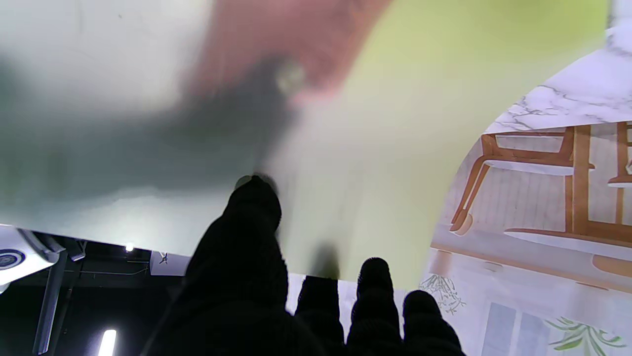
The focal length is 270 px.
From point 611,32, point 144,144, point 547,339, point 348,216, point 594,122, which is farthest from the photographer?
point 547,339

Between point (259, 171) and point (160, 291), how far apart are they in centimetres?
542.0

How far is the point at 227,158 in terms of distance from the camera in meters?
0.125

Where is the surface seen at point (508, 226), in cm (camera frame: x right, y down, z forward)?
(35.4, 6.6, 47.8)

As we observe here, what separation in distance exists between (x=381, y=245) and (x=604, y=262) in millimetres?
454

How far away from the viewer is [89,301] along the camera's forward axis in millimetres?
4023

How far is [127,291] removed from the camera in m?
4.361

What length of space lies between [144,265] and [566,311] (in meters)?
5.592

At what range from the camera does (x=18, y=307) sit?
3.232 metres

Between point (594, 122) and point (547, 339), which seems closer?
point (594, 122)

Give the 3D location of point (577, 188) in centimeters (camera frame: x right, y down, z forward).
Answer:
(42.9, -0.1, 42.5)

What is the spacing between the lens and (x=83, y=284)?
411.2 cm

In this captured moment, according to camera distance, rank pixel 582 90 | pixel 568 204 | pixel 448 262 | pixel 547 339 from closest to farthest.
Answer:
pixel 582 90
pixel 547 339
pixel 568 204
pixel 448 262

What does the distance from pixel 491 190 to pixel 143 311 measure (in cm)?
519.2

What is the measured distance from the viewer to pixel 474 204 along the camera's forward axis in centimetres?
52.1

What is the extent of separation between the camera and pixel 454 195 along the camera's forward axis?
0.545m

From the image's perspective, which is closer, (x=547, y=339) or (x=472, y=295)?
(x=547, y=339)

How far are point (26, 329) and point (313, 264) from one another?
480.2 cm

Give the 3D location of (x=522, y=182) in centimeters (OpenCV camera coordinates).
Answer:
(37.8, -1.2, 47.8)

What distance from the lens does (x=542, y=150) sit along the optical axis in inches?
17.94

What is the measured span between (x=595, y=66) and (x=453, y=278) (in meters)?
0.410

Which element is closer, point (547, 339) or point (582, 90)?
point (582, 90)

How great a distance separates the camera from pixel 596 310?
0.372m
